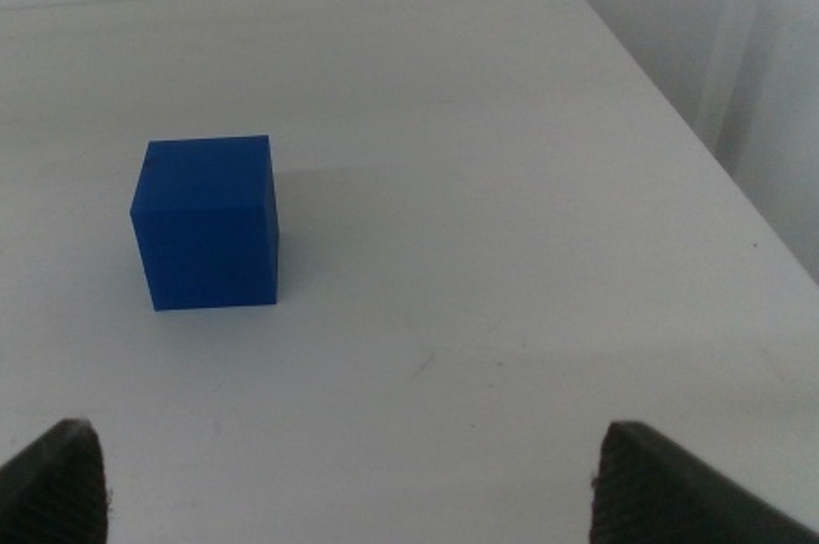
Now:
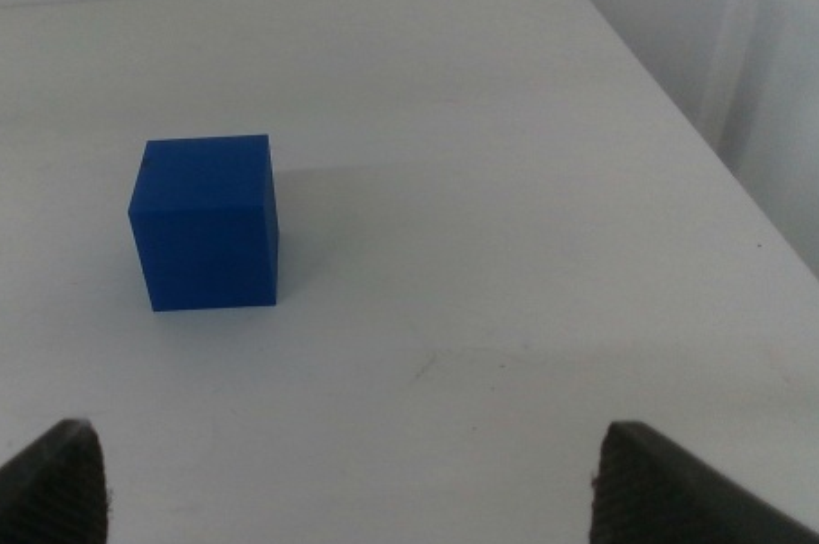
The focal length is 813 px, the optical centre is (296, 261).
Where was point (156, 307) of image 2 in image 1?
[157, 306]
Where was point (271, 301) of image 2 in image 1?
[271, 300]
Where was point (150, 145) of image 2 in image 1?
[152, 145]
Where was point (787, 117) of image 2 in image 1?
[784, 118]
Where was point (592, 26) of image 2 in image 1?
[591, 27]
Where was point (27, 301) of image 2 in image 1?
[30, 301]
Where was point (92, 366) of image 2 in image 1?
[95, 365]
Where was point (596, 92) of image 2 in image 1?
[594, 93]
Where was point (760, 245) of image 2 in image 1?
[757, 245]
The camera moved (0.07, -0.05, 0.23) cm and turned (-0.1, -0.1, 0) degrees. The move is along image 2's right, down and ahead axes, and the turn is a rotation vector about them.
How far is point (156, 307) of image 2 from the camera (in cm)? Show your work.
Same point in image 1: (157, 306)
Lens distortion: small
Without the rotation = (157, 306) rotated by (0.1, 0.1, 0) degrees = (158, 305)
Shift in x = 158 − 156 = 2 px, too small to triangulate
Depth by eye ≈ 33.3 cm
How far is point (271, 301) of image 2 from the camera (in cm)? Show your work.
Same point in image 1: (271, 300)
Lens distortion: small
Without the rotation = (271, 300) rotated by (0.1, 0.1, 0) degrees = (272, 299)
Shift in y = 299 − 301 = -2 px, too small to triangulate
Depth by eye ≈ 33.3 cm
